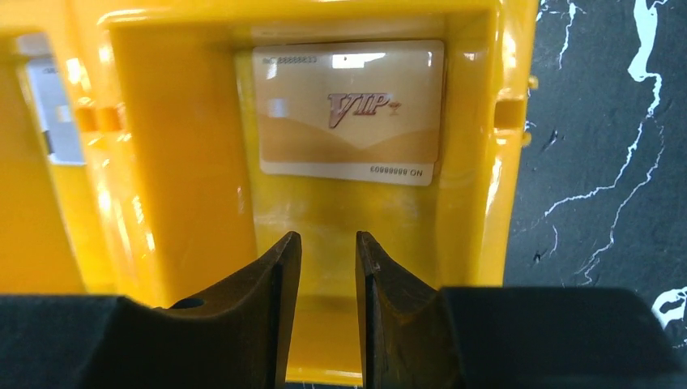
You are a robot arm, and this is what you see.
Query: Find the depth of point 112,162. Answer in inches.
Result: It's roughly 4.1 in from the lens.
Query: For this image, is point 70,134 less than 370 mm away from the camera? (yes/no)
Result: Yes.
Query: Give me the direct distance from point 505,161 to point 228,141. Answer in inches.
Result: About 4.7 in apart.
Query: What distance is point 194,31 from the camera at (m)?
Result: Roughly 0.113 m from the viewpoint.
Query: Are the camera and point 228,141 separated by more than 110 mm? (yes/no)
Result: Yes.
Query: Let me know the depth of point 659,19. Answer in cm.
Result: Maybe 14.1 cm.
